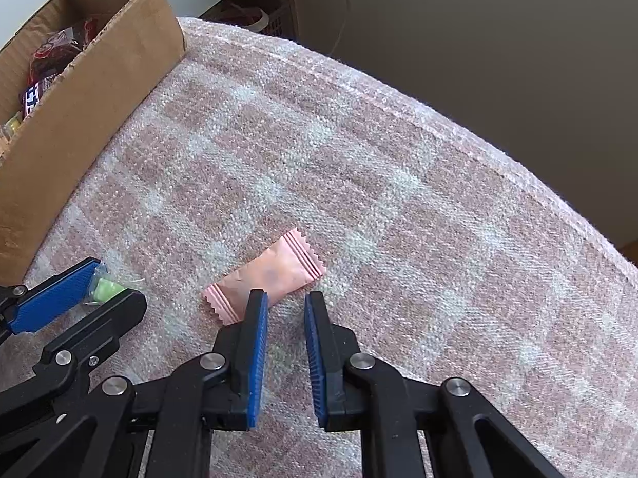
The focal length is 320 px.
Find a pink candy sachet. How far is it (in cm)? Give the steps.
Location: (289, 263)
Opposite edges: (217, 314), (311, 249)
Size in the image = √((311 - 217)² + (314 - 249)²) = 114 px
Actual size ≈ 4.9 cm
Distance = focal length · actual size / size in the image = 320 · 4.9 / 114 = 13.8 cm
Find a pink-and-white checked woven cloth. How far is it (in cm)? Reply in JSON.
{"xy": [460, 268], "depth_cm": 12.1}
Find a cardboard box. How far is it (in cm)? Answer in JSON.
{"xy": [140, 41], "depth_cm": 14.7}
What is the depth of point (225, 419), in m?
0.07
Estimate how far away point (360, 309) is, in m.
0.12
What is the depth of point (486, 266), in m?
0.12
